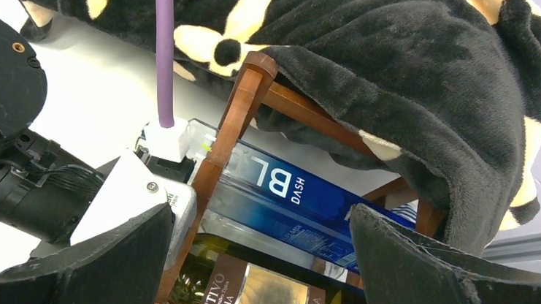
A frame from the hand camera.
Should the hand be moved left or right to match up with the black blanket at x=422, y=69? right
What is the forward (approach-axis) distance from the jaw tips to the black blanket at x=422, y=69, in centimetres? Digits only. 12.9
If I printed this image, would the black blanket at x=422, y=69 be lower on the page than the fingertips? no
